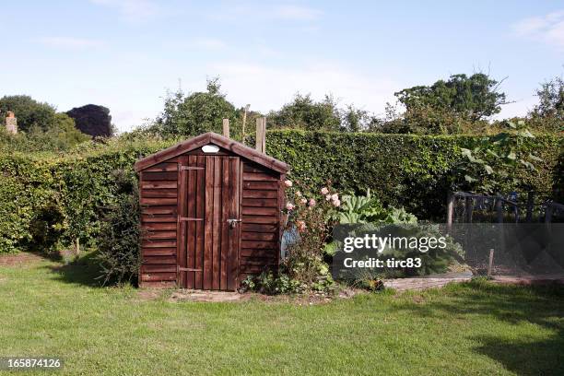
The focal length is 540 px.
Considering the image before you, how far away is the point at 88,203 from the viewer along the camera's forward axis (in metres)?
11.8

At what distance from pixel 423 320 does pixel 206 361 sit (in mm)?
2955

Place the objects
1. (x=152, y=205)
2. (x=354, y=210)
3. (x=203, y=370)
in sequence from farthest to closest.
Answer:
1. (x=354, y=210)
2. (x=152, y=205)
3. (x=203, y=370)

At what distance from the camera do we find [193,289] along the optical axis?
839 cm

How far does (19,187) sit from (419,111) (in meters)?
11.0

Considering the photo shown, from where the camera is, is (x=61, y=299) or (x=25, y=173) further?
(x=25, y=173)

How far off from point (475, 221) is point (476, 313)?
3663 mm

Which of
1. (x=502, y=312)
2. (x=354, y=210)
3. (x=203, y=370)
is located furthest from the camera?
(x=354, y=210)

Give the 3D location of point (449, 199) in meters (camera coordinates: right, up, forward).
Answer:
(3.25, -0.22, 10.49)

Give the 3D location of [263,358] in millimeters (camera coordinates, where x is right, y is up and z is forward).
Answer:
(-191, -1730, 5465)

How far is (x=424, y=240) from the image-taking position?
29.2 feet

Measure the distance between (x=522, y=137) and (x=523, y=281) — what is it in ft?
14.7

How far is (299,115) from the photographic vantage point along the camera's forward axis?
20.0 m

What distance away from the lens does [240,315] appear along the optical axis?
7062 millimetres

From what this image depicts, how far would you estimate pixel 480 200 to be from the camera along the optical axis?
11.0m

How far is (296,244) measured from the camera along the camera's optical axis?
8148mm

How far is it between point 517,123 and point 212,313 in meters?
7.60

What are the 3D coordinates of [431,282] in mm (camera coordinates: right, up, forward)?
(2323, -1465, 8375)

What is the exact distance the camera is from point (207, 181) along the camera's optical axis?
27.5 ft

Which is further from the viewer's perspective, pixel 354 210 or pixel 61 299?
pixel 354 210

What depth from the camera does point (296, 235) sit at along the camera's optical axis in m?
8.24

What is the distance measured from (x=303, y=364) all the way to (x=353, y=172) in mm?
8103

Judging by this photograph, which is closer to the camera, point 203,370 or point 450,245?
point 203,370
